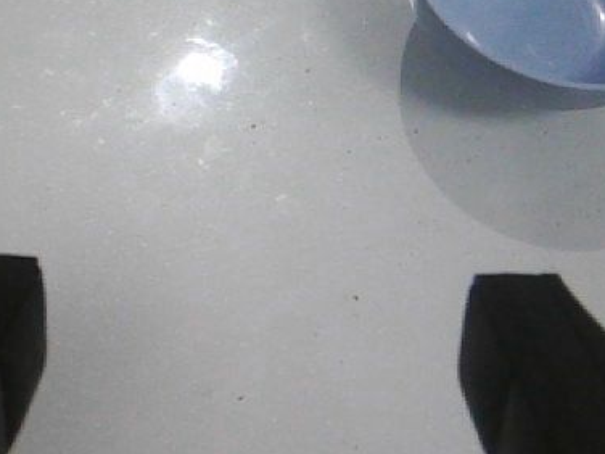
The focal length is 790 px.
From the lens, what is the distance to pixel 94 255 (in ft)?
1.041

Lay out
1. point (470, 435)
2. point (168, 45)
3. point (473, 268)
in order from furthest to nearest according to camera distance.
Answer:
point (168, 45) → point (473, 268) → point (470, 435)

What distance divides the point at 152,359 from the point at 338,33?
6.65 inches

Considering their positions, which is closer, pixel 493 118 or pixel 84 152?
pixel 84 152

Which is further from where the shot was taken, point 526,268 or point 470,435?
point 526,268

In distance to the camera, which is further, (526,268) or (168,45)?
(168,45)

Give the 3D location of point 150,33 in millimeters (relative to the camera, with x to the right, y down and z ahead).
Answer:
(-70, -89, 354)

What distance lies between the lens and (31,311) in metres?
0.102

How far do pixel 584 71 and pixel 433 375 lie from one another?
6.18 inches

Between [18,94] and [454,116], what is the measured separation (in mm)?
193

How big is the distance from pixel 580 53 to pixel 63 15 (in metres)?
0.240

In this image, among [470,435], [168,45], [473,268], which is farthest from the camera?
[168,45]

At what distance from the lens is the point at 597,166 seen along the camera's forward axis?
0.348 m

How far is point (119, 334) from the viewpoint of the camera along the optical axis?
0.308 meters

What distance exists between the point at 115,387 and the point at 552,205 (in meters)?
0.192

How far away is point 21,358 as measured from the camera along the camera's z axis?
99 mm

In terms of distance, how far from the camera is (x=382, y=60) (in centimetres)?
36.0

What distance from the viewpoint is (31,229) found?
0.319 meters

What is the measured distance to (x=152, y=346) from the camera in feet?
1.008

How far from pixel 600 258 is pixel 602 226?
0.047 ft

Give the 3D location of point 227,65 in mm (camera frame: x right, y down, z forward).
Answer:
(-34, -73, 352)

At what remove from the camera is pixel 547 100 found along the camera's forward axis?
0.315 meters

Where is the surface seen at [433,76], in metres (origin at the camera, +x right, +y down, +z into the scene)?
(0.060, -0.069, 0.359)
